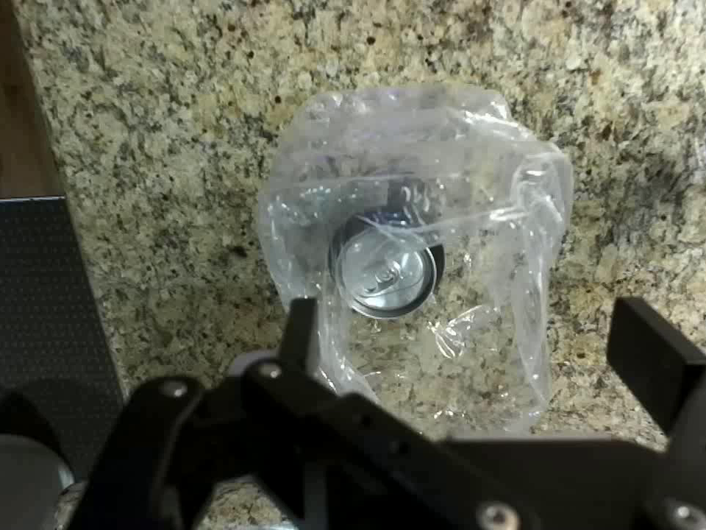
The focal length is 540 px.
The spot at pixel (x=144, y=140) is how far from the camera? 39.3 cm
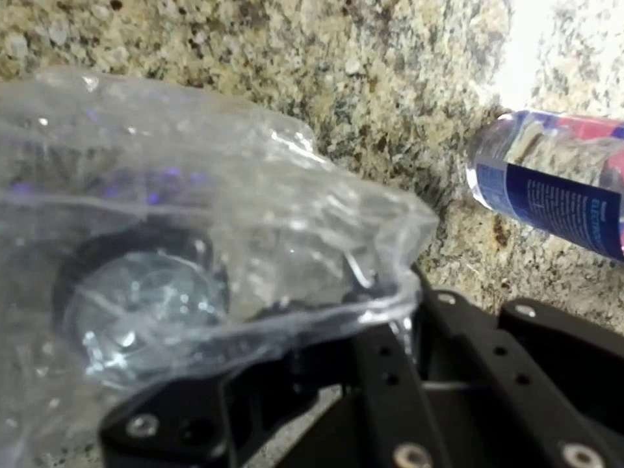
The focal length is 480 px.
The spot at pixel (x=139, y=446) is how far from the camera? 7.8 cm
